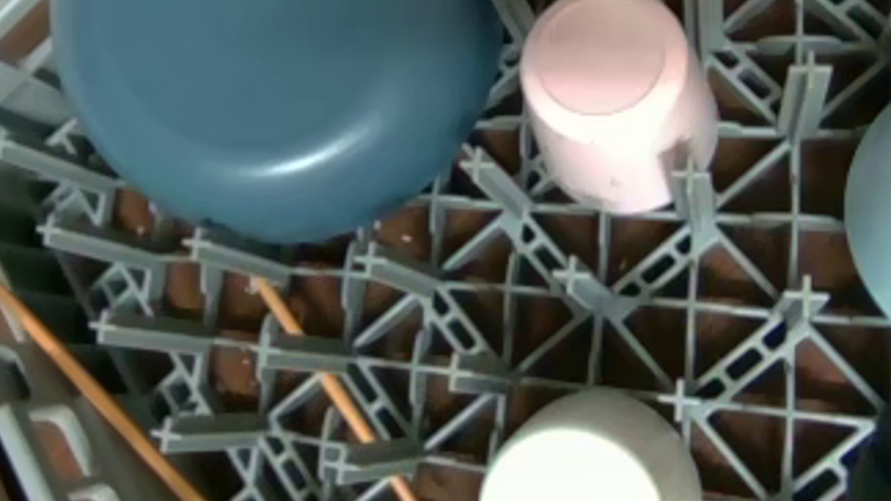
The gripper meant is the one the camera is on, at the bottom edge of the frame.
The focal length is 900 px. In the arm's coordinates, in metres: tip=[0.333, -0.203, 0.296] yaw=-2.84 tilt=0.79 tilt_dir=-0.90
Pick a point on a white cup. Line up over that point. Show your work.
White cup: at (592, 477)
Going straight down, the gripper lands at: (622, 454)
Error right in the picture ~ -0.009 m
Error up in the picture ~ -0.007 m
Picture right, in the arm's axes = (cos(yaw), sin(yaw)) = (cos(-2.84), sin(-2.84)) = (-0.955, -0.297)
Picture up, in the arm's axes = (-sin(yaw), cos(yaw)) = (0.297, -0.955)
Move = error right * picture right + error up * picture up = -0.009 * (-0.955, -0.297) + (-0.007) * (0.297, -0.955) = (0.007, 0.009) m
Goal = tip + move = (0.333, -0.203) + (0.007, 0.009) = (0.340, -0.194) m
Length of the move = sqrt(0.007**2 + 0.009**2) = 0.011 m
Lined up already (within 0.02 m)? 0.011 < 0.02, so yes
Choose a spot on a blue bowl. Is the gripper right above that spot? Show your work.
Blue bowl: at (276, 23)
Going straight down, the gripper lands at: (622, 454)
Error right in the picture ~ -0.123 m
Error up in the picture ~ 0.159 m
Picture right, in the arm's axes = (cos(yaw), sin(yaw)) = (cos(-2.84), sin(-2.84)) = (-0.955, -0.297)
Picture up, in the arm's axes = (-sin(yaw), cos(yaw)) = (0.297, -0.955)
Move = error right * picture right + error up * picture up = -0.123 * (-0.955, -0.297) + 0.159 * (0.297, -0.955) = (0.165, -0.115) m
Goal = tip + move = (0.333, -0.203) + (0.165, -0.115) = (0.498, -0.318) m
Length of the move = sqrt(0.165**2 + (-0.115)**2) = 0.201 m
Lined up (within 0.02 m)? 0.201 >= 0.02, so no
